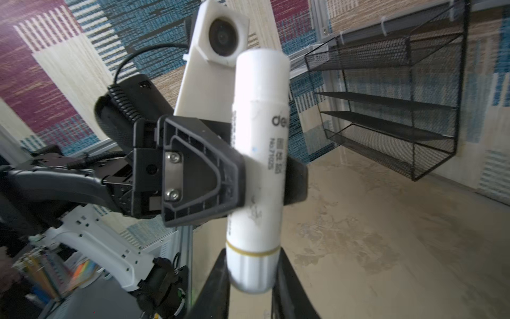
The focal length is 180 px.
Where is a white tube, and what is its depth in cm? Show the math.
Location: (259, 82)
Endpoints: (252, 293), (264, 48)
Size in the image = sqrt((264 - 252)^2 + (293 - 48)^2) = 245 px
Actual size: about 9.0 cm
Depth = focal length * actual size / size in the image = 180 * 9.0 / 245 = 6.6 cm
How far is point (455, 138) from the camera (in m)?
0.407
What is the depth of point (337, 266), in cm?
40.3
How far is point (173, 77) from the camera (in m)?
0.575
